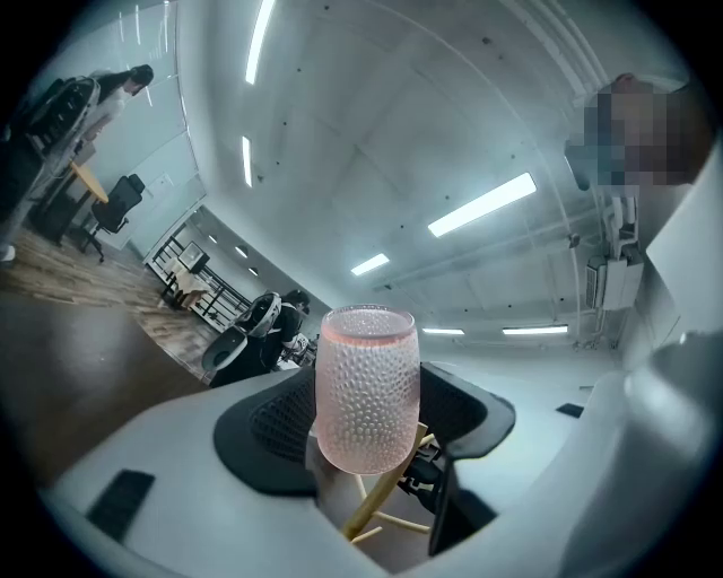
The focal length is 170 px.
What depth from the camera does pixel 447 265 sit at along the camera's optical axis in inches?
128.49

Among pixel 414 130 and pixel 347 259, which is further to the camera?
pixel 347 259

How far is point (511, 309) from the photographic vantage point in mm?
3121

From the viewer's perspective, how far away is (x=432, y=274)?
12.149 ft

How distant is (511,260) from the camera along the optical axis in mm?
2381

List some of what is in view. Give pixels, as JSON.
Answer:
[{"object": "pink cup", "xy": [368, 391]}]

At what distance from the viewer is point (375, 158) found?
7.759 feet

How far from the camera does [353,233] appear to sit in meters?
4.10

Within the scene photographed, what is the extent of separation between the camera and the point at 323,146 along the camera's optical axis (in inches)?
98.95

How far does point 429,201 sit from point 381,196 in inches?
35.06

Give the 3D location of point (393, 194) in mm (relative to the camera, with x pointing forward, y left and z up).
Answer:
(2764, -520, 1576)

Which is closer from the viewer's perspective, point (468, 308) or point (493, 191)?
point (493, 191)

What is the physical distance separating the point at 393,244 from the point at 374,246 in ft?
1.79

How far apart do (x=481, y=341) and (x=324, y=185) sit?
6027 mm

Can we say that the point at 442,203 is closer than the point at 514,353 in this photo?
Yes

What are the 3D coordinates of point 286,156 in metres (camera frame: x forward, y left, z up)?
(2.942, 1.647, 2.732)

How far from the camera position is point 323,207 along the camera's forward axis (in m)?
3.83

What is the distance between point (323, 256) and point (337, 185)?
2216mm
